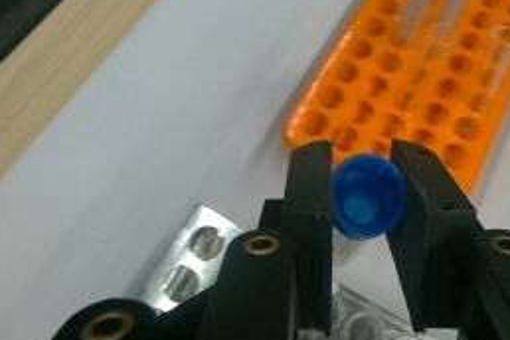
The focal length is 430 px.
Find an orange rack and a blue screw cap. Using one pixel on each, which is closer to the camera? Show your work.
Orange rack: at (346, 113), depth ≈ 28.8 cm
Blue screw cap: at (368, 182), depth ≈ 9.4 cm
Compare the depths: 9.4 < 28.8
Closer to the camera: blue screw cap
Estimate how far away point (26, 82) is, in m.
0.374
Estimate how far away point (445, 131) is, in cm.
27.9
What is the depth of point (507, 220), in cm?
30.7
